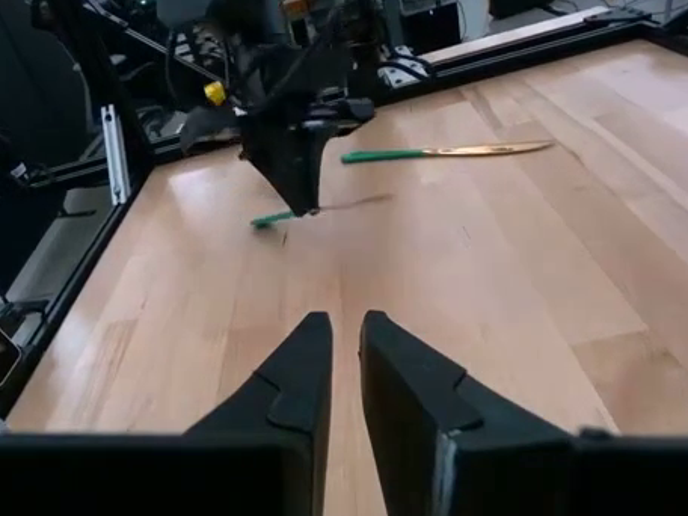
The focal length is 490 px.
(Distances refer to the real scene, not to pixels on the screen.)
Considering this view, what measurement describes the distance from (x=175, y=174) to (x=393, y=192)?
0.353 meters

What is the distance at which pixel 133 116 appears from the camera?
70.3 cm

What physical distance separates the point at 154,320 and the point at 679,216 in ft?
1.402

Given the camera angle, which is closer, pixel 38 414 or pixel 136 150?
pixel 38 414

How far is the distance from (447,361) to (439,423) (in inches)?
0.75

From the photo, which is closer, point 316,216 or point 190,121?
point 190,121

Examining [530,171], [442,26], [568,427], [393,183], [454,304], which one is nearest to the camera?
[568,427]

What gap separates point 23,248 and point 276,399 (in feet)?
9.693

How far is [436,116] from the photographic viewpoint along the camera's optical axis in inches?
24.96

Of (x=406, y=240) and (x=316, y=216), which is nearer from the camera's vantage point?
(x=406, y=240)

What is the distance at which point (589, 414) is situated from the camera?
0.274 meters

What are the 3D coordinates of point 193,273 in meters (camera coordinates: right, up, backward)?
(-0.149, -0.016, -0.474)

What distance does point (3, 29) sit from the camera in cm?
261.2

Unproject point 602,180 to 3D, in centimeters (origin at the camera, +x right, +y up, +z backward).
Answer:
(22.2, 6.7, -44.3)

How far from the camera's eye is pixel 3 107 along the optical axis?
259.6 cm

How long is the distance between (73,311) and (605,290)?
0.463 m

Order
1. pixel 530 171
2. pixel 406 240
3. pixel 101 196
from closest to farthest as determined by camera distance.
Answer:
pixel 406 240 < pixel 530 171 < pixel 101 196

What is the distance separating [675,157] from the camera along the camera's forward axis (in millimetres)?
444

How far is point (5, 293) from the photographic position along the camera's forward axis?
7.447 ft

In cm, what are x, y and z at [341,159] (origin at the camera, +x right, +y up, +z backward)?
(-0.4, 12.0, -59.9)

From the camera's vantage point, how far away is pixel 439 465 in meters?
0.064

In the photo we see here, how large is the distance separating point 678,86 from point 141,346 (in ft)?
1.964

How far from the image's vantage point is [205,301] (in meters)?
0.434
